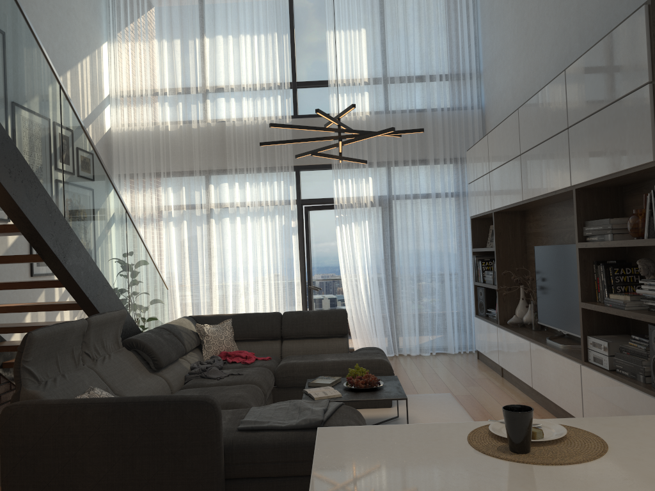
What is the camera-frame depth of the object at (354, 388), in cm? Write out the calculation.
Edges: (343, 386), (383, 385)
True span parallel to the image plane ≈ 28.8 cm
Span in pixels = √((383 - 343)² + (386 - 385)²) = 40 px
Focal length ≈ 570 px
Distance from the camera = focal length × true span / span in pixels = 570 × 28.8 / 40 = 410.4 cm
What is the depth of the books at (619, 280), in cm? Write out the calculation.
Edges: (607, 264), (607, 297)
True span parallel to the image plane ≈ 20.7 cm
Span in pixels = 297 - 264 = 33 px
Distance from the camera = focal length × true span / span in pixels = 570 × 20.7 / 33 = 357.5 cm
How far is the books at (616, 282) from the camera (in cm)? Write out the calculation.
Edges: (602, 280), (636, 280)
True span parallel to the image plane ≈ 21.4 cm
Span in pixels = 636 - 602 = 34 px
Distance from the camera = focal length × true span / span in pixels = 570 × 21.4 / 34 = 358.8 cm
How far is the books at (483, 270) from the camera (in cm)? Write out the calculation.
Edges: (486, 259), (485, 283)
True span parallel to the image plane ≈ 27.3 cm
Span in pixels = √((486 - 485)² + (283 - 259)²) = 24 px
Distance from the camera = focal length × true span / span in pixels = 570 × 27.3 / 24 = 648.4 cm
